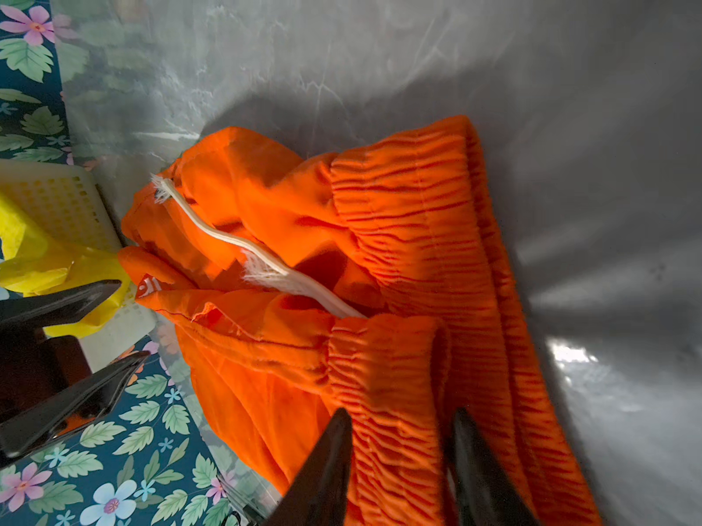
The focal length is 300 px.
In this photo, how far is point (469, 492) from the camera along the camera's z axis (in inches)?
2.64

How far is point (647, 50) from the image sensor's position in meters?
0.054

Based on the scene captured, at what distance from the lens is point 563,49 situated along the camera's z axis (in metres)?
0.065

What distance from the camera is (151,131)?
0.958ft

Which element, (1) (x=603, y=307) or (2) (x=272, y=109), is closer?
(1) (x=603, y=307)

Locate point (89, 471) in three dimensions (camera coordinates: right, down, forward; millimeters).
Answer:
(-546, 415, 742)

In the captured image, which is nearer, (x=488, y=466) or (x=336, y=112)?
(x=488, y=466)

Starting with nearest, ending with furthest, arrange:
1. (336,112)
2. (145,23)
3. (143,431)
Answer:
1. (336,112)
2. (145,23)
3. (143,431)

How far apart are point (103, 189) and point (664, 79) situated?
664 mm

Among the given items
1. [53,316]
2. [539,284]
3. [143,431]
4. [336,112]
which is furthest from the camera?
[143,431]

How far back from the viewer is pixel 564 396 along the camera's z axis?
0.312 ft

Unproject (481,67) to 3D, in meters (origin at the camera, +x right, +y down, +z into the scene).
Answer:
(0.038, -0.053, 0.079)

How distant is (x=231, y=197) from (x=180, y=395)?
847 millimetres

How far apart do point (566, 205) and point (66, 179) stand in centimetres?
66.1

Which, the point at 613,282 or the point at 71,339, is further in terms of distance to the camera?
the point at 71,339

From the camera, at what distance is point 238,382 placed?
0.232m

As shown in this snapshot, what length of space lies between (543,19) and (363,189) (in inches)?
2.47

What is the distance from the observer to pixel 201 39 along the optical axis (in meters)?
0.181

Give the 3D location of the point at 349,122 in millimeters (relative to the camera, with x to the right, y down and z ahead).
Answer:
(0, -55, 122)

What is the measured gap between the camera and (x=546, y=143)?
7.4cm

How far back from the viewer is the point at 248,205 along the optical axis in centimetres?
14.5

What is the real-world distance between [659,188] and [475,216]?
0.043 m
